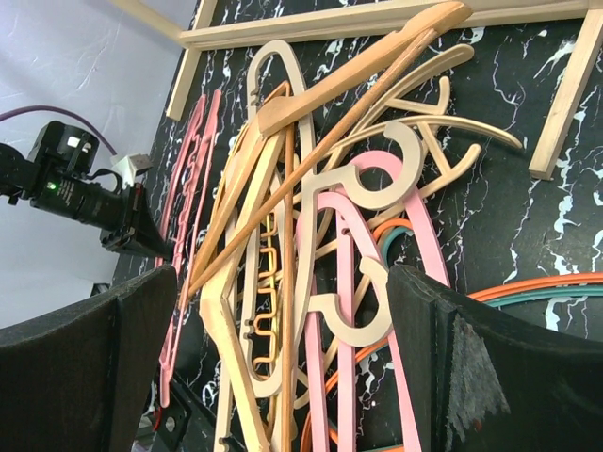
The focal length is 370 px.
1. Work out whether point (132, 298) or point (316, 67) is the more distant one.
point (316, 67)
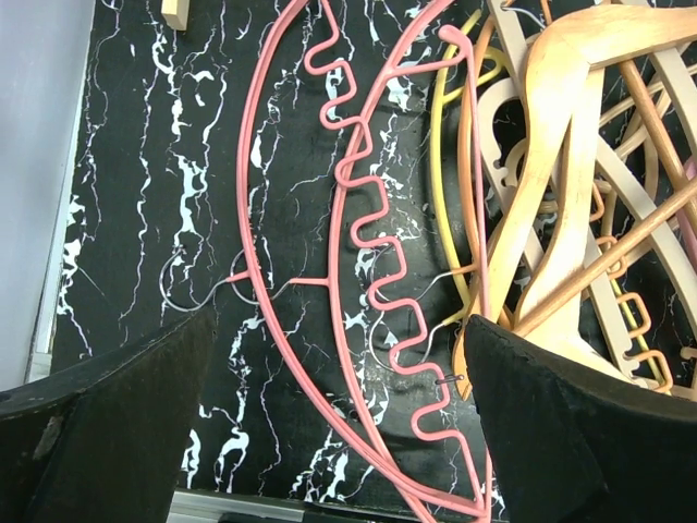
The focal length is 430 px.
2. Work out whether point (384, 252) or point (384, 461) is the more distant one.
point (384, 252)
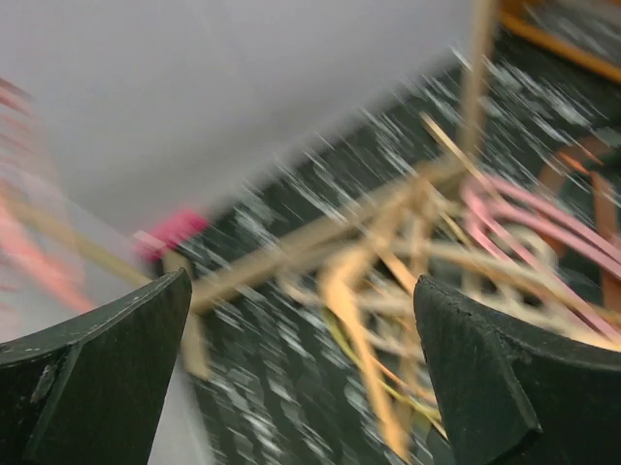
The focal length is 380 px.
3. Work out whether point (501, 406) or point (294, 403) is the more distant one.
point (294, 403)
